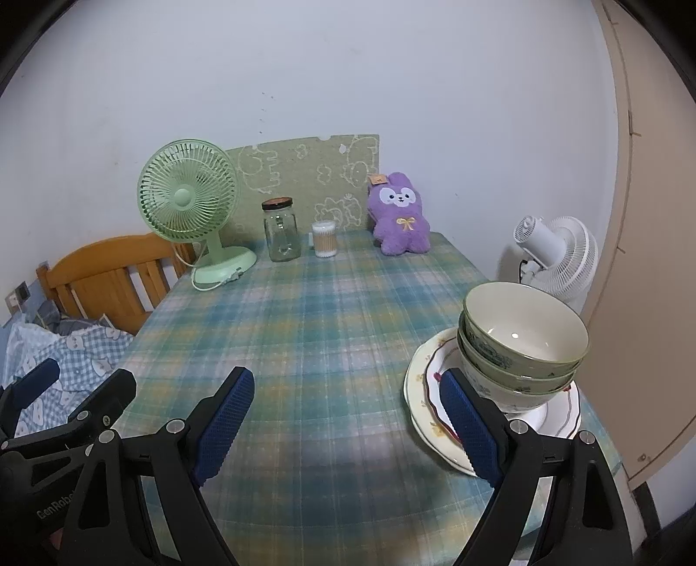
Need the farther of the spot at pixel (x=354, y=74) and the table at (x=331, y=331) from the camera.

spot at pixel (x=354, y=74)

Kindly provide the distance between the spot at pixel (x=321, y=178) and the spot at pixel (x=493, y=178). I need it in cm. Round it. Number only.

52

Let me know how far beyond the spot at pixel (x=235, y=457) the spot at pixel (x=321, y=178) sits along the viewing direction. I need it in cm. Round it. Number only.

42

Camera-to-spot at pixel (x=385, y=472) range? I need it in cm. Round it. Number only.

21

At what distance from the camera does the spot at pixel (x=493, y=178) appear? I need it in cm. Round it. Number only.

67

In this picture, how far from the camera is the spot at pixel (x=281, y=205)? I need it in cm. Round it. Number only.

55

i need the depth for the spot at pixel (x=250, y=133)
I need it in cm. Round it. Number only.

56

